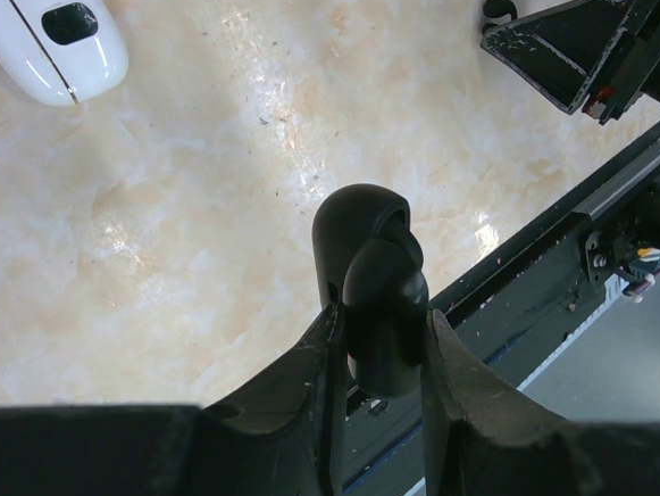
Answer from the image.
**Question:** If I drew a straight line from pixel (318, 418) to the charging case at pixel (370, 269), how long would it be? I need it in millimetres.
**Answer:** approximately 47 mm

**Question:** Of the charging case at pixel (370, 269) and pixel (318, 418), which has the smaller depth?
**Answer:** pixel (318, 418)

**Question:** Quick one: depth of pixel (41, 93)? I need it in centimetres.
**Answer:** approximately 20.7 cm

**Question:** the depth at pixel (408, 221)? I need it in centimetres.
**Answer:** approximately 13.9 cm

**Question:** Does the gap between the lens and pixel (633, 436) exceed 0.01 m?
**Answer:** yes

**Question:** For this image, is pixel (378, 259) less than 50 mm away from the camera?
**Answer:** no

